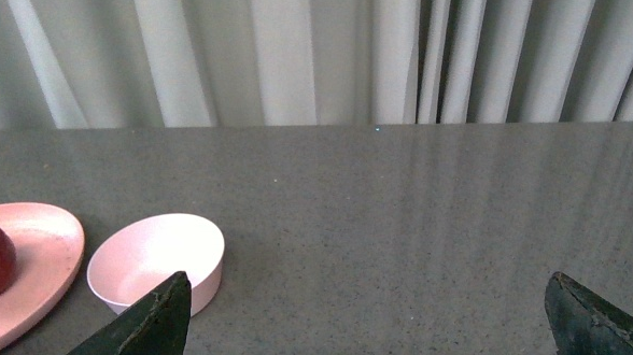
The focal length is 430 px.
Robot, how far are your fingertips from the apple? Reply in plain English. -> Distance from the fingertips to the apple: 44 centimetres.
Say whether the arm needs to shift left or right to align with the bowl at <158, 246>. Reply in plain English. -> Relative to my fingers, the bowl at <158, 246> is on my left.
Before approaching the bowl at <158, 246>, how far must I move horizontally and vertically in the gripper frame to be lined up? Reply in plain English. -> To center the bowl at <158, 246> on the tool axis, the gripper moves 19 centimetres to the left and 20 centimetres down.
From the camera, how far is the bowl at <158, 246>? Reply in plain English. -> The range from the camera to the bowl at <158, 246> is 44 centimetres.
